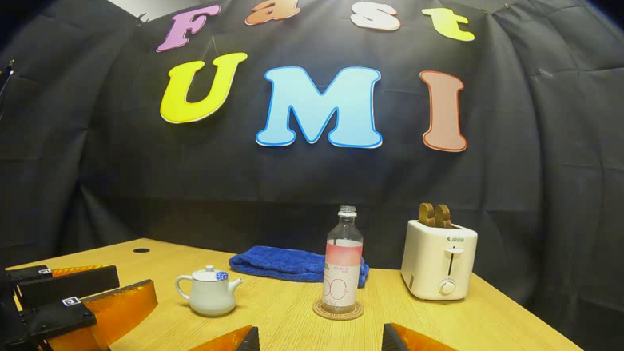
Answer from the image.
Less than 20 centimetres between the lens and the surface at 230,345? yes
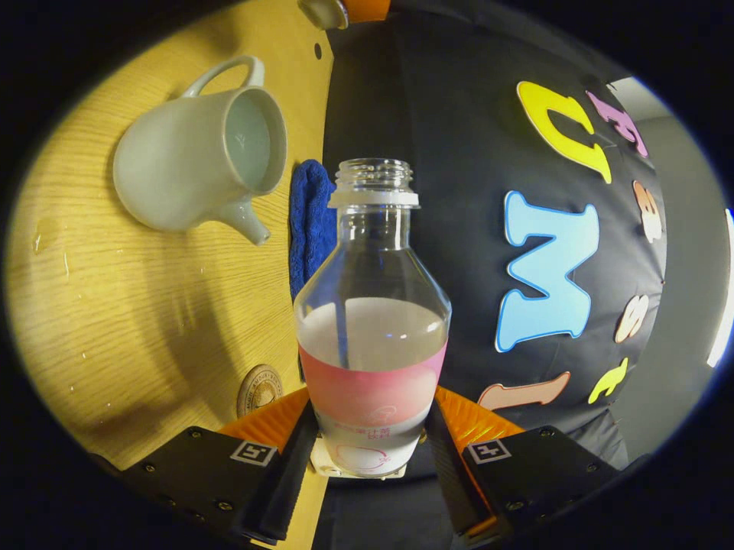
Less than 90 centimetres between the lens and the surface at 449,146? yes
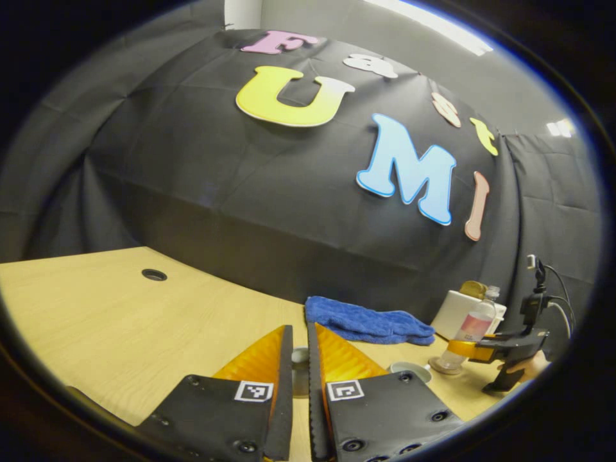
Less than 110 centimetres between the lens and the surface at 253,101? yes
